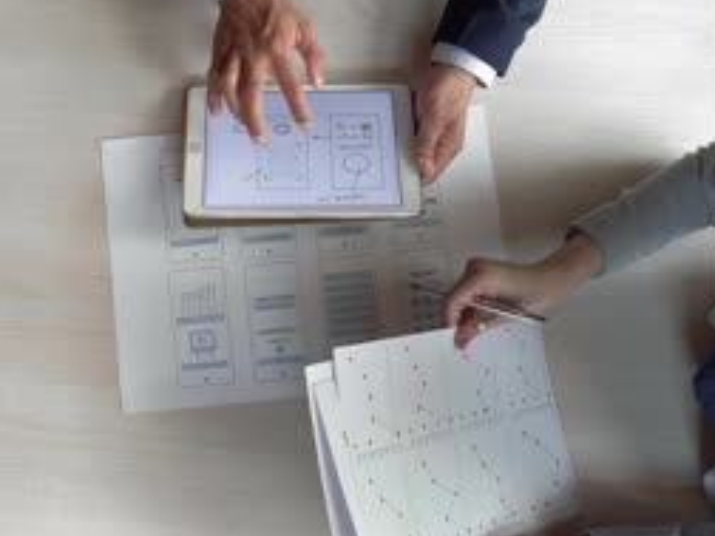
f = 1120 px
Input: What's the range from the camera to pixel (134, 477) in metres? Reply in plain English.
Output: Somewhere near 1.145 m.
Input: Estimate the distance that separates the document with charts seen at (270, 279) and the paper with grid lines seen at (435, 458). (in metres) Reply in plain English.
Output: Straight line: 0.245 m.
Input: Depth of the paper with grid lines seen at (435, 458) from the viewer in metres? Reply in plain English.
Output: Around 1.116 m.
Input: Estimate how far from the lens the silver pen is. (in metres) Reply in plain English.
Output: Roughly 1.096 m from the viewpoint.
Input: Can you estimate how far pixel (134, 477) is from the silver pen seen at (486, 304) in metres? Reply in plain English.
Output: Straight line: 0.392 m.
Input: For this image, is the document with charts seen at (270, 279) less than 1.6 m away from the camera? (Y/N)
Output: Y.
